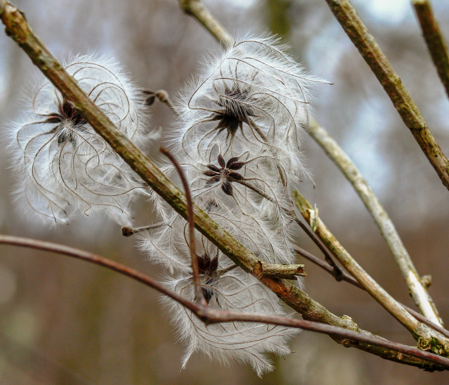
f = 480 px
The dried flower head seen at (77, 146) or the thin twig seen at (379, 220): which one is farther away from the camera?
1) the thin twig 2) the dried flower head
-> 1)
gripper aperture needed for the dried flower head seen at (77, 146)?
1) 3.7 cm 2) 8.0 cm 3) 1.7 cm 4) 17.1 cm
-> 1)
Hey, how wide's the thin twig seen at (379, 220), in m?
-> 0.004 m
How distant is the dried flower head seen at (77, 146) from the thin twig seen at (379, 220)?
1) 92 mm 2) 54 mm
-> 1)
